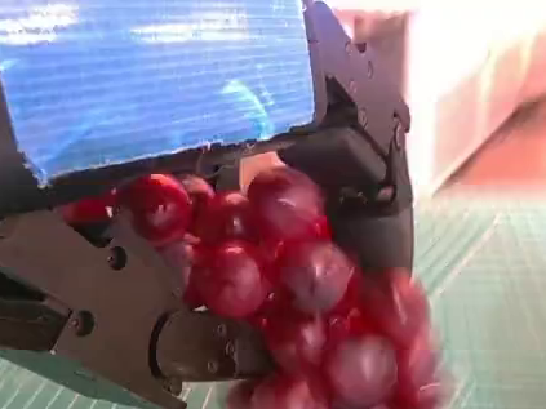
Compute the depth of the spot at pixel (x=483, y=367) in camera coordinates. No need to be exact. From the viewpoint of this photo, the spot at pixel (x=483, y=367) is 208 mm away.
Camera distance of the spot at pixel (x=513, y=360)? No need to be exact. The camera is separated from the spot at pixel (x=513, y=360) by 209 mm.
Please tell me the depth of the spot at pixel (x=172, y=10) as seen from the camera. No need to be exact. Relative to the camera, the spot at pixel (x=172, y=10) sits at a depth of 65 mm.
The spot at pixel (x=491, y=287) — depth? No need to be exact. Measured from the camera, the spot at pixel (x=491, y=287) is 258 mm away.
Can you tell me which is farther away, the spot at pixel (x=152, y=84) or the spot at pixel (x=478, y=248)? Of the spot at pixel (x=152, y=84) and the spot at pixel (x=478, y=248), the more distant from the viewpoint is the spot at pixel (x=478, y=248).
What's the distance from my viewpoint to the spot at pixel (x=71, y=70)? No need to be exact. The distance between the camera and the spot at pixel (x=71, y=70) comes out to 56 mm.
